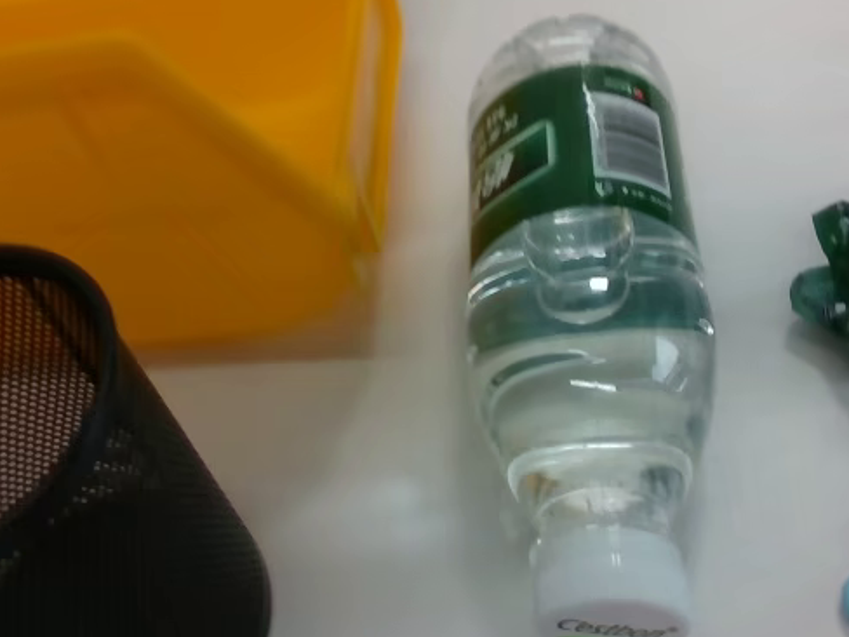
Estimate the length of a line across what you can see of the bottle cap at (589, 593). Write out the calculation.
Actual size ≈ 3.1 cm
Endpoints: (537, 595), (688, 590)
Size in pixels = √((688 − 537)² + (595 − 590)²) = 151 px
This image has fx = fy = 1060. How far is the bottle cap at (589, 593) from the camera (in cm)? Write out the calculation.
Distance from the camera = focal length × actual size / size in pixels = 1060 × 3.1 / 151 = 21.8 cm
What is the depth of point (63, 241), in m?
0.296
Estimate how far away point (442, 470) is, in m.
0.294
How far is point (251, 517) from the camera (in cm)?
29.9
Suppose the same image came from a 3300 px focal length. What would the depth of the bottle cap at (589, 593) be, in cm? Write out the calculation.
Distance from the camera = focal length × actual size / size in pixels = 3300 × 3.1 / 151 = 67.7 cm
